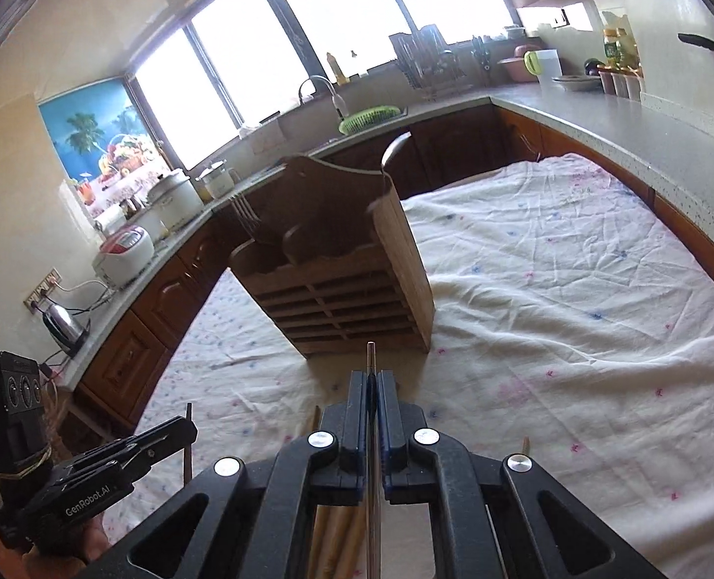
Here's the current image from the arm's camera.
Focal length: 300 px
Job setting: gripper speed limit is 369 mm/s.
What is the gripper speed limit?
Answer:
369 mm/s
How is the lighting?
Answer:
Bright daylight from the windows washes out the view outside and leaves the holder's front in shadow.
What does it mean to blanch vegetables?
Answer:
Boil briefly, then cool in ice water
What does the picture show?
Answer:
A black gripper faces a wooden utensil holder on a cloth-covered surface in a kitchen.
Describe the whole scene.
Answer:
A tilted view of a kitchen shows a wooden holder with a fork and another metal utensil on a white patterned cloth. Behind it, a counter with wooden cabinets runs below bright windows and carries a rice cooker, pots and a green basket. Black gripper arms reach in from the bottom, with thin sticks near them.
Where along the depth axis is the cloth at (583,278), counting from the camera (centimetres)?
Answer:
22.1 cm
